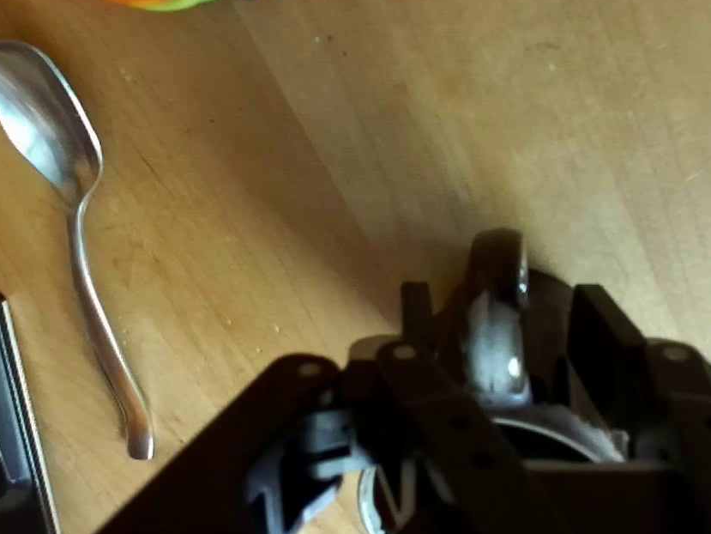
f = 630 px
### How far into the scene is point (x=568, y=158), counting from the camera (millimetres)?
204 millimetres.

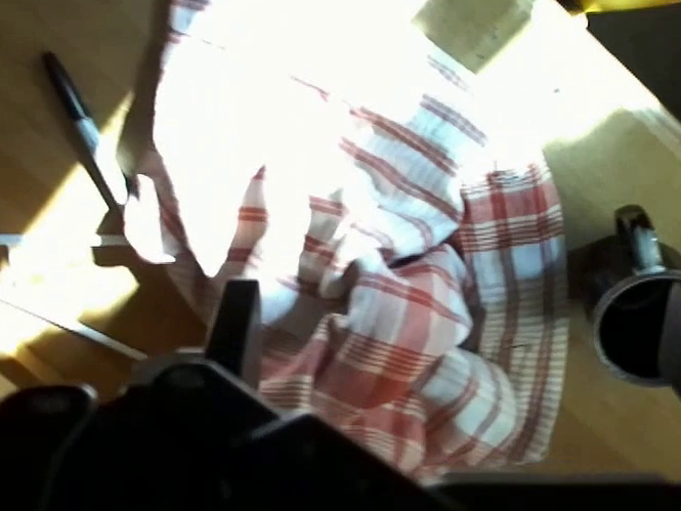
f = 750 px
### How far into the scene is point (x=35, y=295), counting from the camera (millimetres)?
587 millimetres.

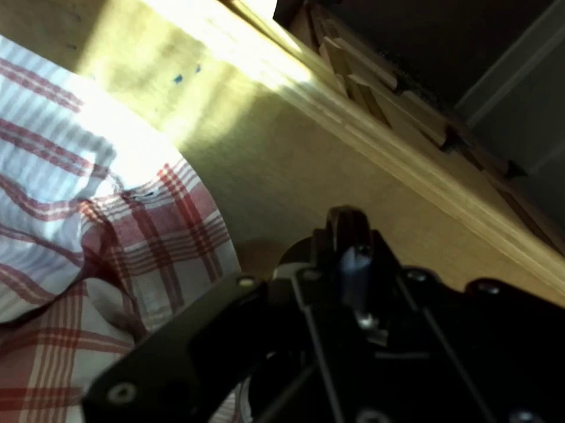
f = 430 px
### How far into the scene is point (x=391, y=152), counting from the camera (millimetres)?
242 millimetres.

